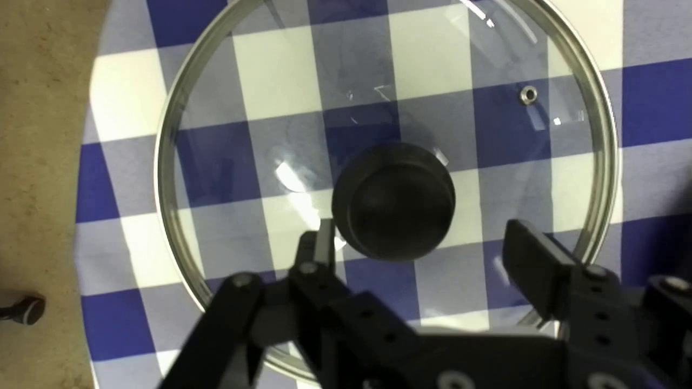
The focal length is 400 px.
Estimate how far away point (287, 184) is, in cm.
23.0
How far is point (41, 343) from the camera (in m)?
1.10
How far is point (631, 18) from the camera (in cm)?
20.9
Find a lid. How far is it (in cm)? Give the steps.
Pixel: (315, 81)
Endpoints: (156, 165), (617, 165)
Size in the image = 617 − 156 = 461 px
Actual size ≈ 25.5 cm
Distance from the camera = focal length × actual size / size in the image = 400 × 25.5 / 461 = 22.1 cm
